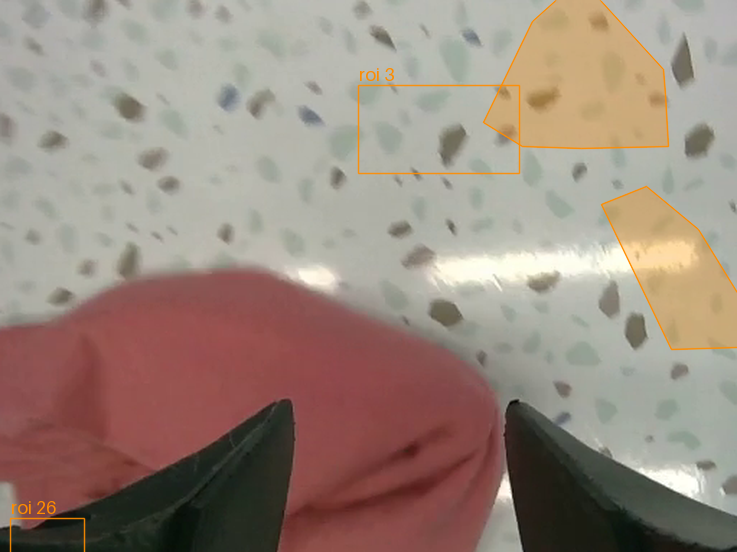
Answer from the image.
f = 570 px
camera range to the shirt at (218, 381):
35.0 centimetres.
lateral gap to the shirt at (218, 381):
11.2 centimetres left.
